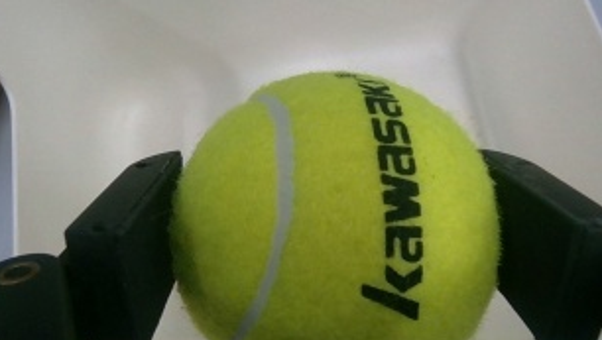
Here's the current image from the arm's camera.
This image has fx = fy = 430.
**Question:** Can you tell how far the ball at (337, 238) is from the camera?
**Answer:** 6.8cm

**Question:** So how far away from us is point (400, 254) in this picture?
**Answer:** 6.9cm

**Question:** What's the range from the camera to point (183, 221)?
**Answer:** 8.3cm

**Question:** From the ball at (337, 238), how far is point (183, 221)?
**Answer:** 3.2cm

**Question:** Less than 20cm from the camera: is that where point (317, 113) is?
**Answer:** Yes

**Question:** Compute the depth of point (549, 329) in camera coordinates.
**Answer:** 7.5cm

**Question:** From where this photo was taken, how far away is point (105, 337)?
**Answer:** 7.3cm

